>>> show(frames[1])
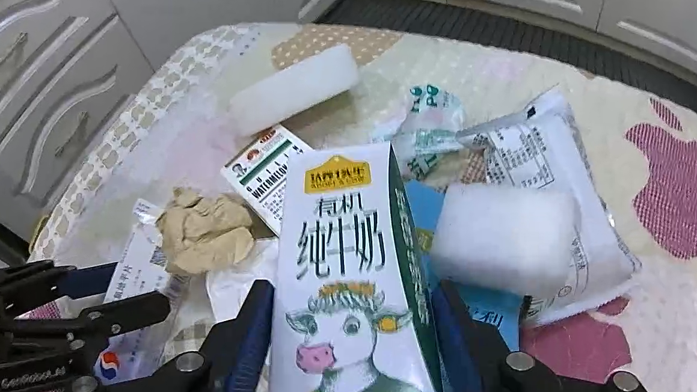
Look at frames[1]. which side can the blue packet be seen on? right
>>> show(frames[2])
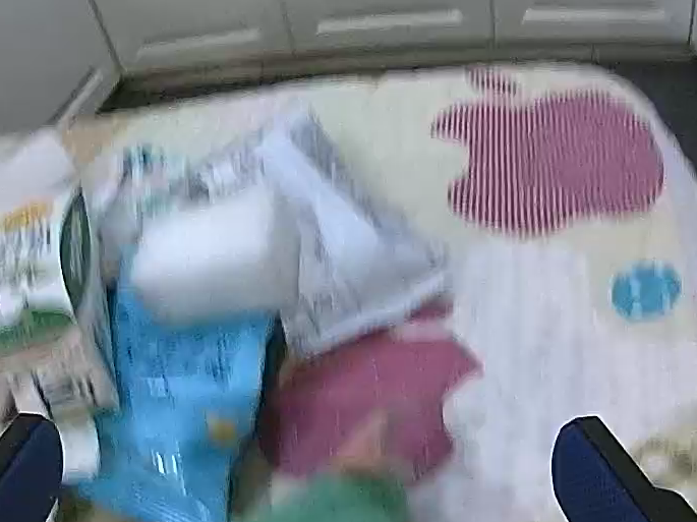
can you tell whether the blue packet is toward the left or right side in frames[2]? left
